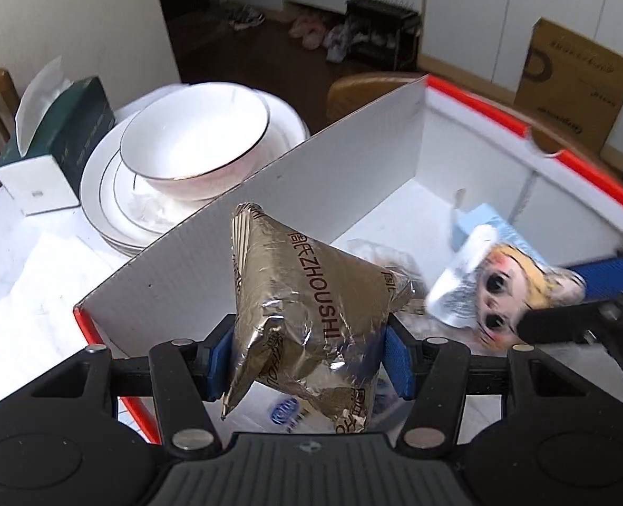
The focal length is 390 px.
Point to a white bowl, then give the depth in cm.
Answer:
(192,141), 30.0 cm

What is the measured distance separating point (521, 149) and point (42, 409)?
0.926 ft

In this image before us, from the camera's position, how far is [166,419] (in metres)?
0.066

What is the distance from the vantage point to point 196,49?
2.150 m

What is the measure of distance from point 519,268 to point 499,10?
1.714m

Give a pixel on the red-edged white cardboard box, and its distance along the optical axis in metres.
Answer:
(356,173), 0.277 metres

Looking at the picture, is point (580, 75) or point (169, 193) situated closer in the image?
point (169, 193)

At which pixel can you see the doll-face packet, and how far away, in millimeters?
[514, 294], 160 millimeters

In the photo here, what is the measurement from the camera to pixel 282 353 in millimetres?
119

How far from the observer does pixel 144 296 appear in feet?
0.645

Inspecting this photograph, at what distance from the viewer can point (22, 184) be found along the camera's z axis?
0.318 m

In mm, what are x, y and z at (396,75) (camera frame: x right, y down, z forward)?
(97, -201, 410)

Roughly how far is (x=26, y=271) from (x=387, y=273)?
0.340m

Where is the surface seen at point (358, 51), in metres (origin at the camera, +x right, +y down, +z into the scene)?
(0.253, -1.064, 1.892)

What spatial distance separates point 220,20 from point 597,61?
2.335 metres

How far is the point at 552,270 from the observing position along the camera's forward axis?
154mm

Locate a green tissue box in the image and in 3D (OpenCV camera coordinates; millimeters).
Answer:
(60, 141), at (-241, -103, 313)

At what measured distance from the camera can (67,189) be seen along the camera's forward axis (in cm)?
33.4

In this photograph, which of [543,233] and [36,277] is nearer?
[543,233]

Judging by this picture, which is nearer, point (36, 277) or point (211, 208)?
point (211, 208)

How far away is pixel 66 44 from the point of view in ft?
2.687

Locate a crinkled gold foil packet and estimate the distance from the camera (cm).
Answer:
(308, 315), 12.1 cm
